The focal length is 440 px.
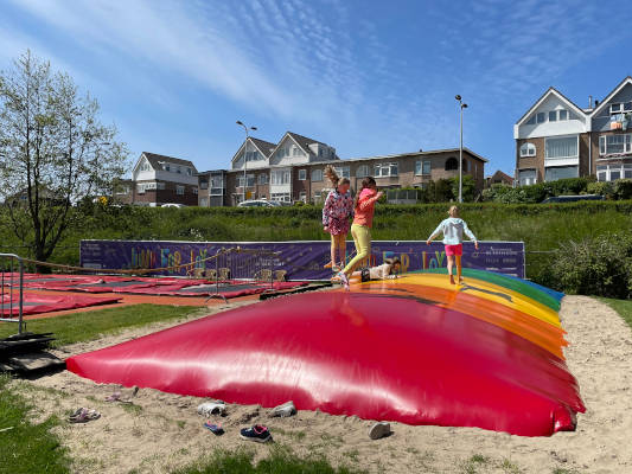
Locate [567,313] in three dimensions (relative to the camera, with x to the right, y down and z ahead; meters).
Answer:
(5.64, 1.72, 9.88)

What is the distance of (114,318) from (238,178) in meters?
46.8

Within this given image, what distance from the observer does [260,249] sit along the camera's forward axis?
53.5ft

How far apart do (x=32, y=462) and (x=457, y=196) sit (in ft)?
117

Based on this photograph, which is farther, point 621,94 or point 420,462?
point 621,94

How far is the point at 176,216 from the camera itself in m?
30.0

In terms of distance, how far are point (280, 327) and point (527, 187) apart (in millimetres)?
31747

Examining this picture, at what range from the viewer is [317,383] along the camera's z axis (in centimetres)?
385

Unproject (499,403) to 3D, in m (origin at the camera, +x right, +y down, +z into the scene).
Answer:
(1.44, 1.30, 3.44)

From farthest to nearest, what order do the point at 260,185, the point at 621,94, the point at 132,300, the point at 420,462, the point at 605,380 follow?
1. the point at 260,185
2. the point at 621,94
3. the point at 132,300
4. the point at 605,380
5. the point at 420,462

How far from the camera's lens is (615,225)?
685 inches

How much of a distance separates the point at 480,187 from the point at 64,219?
37.1m

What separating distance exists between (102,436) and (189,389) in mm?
1005

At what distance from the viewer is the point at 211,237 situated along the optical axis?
24.3 m

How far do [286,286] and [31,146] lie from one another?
1494 cm

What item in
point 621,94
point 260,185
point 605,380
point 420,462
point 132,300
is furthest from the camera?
point 260,185

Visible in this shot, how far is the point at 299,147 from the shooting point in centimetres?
5022

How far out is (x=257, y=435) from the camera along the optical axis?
3.21 m

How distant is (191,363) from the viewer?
4.43m

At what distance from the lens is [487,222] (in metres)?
21.0

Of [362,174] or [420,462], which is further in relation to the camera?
[362,174]

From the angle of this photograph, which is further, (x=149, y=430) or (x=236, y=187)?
(x=236, y=187)

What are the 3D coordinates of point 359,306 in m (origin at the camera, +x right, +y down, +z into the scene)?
(0.52, 0.82, 5.21)
